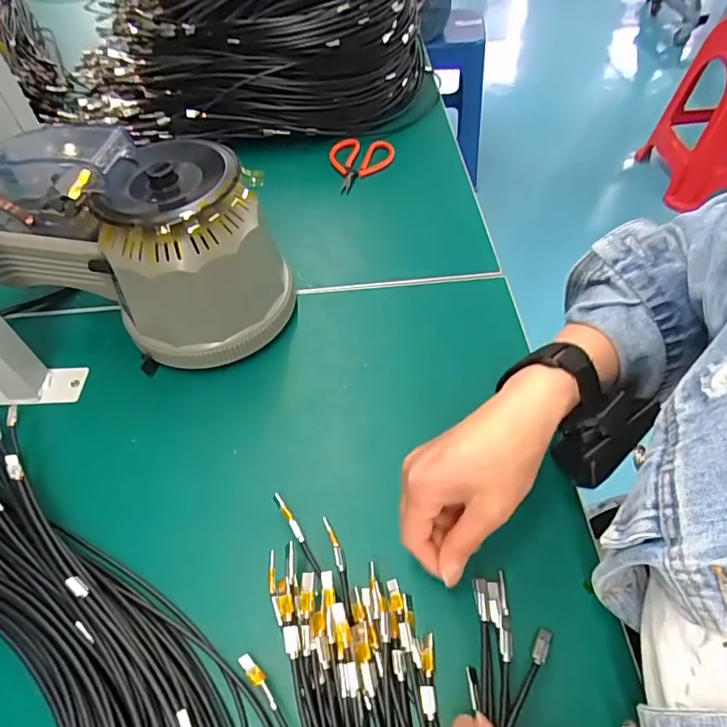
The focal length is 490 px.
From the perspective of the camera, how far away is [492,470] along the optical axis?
0.277 metres

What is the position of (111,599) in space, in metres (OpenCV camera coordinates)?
(-0.164, 0.153, 0.302)

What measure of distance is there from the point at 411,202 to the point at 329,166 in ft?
0.385

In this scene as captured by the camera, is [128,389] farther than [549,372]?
Yes

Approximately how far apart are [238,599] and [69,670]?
0.105m

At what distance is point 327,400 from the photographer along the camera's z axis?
42.4cm

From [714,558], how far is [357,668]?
188mm

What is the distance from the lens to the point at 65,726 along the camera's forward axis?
0.847 feet

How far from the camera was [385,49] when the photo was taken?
671mm

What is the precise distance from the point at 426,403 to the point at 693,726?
26.9 cm

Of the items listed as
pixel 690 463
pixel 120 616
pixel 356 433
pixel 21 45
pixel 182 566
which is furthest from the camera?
pixel 21 45

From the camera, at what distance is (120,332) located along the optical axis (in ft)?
1.535

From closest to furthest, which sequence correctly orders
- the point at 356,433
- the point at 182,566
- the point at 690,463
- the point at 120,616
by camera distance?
the point at 690,463
the point at 120,616
the point at 182,566
the point at 356,433

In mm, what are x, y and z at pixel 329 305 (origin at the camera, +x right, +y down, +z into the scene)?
(-35, -57, 494)

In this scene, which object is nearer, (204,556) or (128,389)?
(204,556)

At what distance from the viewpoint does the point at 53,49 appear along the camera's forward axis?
39.81 inches

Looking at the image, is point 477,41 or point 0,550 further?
point 477,41

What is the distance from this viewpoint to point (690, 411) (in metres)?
0.230

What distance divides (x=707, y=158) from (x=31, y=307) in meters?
1.995

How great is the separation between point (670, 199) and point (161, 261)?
2.028 metres

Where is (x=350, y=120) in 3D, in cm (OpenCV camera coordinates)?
(-2.0, -33.0, 68.8)

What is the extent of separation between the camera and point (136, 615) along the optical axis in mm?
301

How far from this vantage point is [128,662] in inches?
10.90
